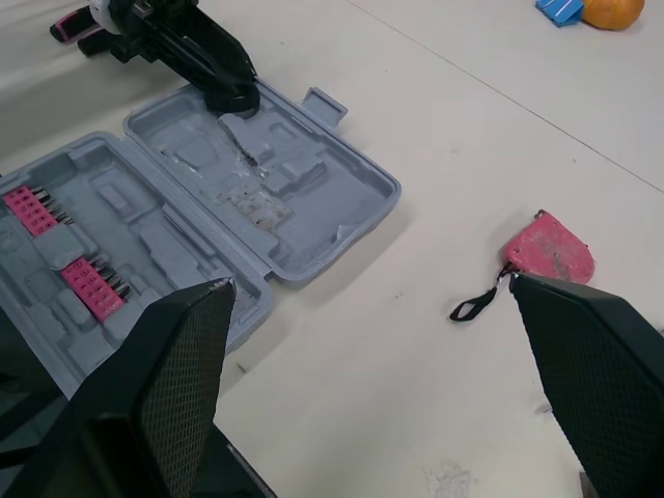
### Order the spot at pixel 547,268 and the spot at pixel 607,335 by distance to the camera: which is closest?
The spot at pixel 607,335.

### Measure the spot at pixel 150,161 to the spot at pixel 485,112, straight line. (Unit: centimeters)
Around 30.8 cm.

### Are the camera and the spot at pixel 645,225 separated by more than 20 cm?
Yes.

